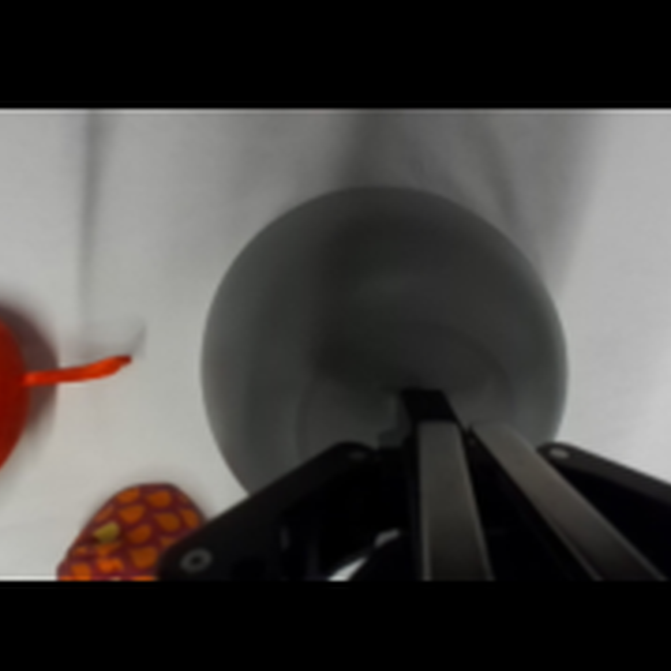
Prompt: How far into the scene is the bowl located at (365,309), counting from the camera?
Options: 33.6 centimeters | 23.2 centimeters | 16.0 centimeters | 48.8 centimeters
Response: 16.0 centimeters

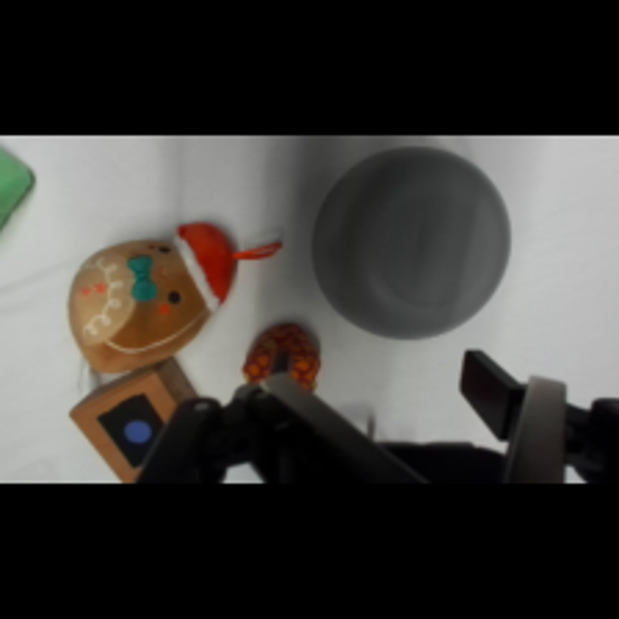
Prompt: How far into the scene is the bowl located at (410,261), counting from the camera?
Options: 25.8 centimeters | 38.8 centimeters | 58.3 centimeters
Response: 25.8 centimeters

